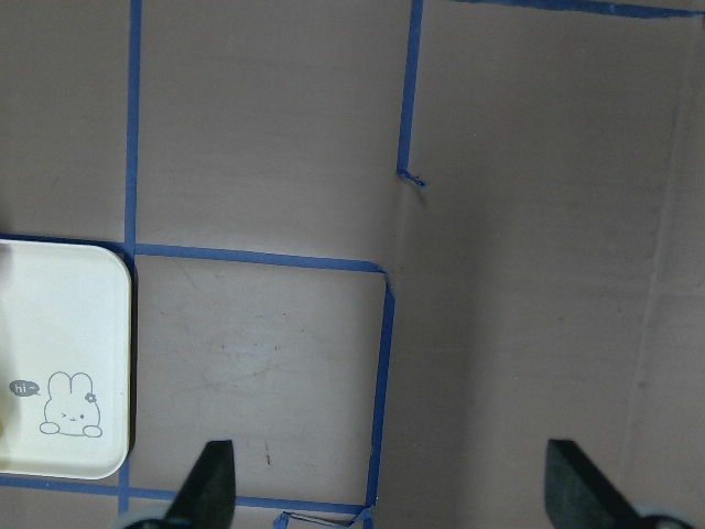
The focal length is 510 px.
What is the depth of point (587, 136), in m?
0.451
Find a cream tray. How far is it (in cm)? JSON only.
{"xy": [65, 331], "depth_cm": 47.2}
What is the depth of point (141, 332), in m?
0.473
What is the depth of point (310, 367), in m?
0.478
